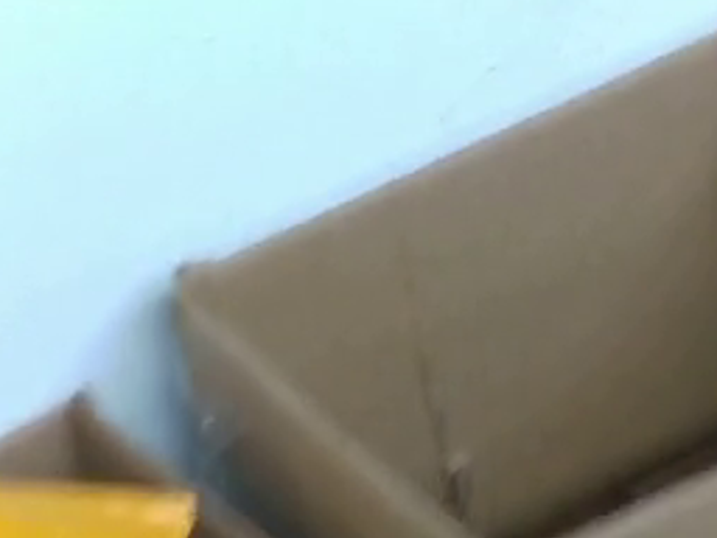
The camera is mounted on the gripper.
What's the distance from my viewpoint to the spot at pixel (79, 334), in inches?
Approximately 20.1 inches.
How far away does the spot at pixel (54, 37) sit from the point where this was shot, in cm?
It's 46.2 centimeters away.
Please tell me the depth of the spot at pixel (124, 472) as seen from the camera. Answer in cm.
Approximately 48.6 centimeters.
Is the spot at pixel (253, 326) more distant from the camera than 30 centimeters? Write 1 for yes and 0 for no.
1
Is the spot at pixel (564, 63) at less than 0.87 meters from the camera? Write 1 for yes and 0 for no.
1
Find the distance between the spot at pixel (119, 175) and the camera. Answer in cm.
Somewhere near 49.4 centimeters.
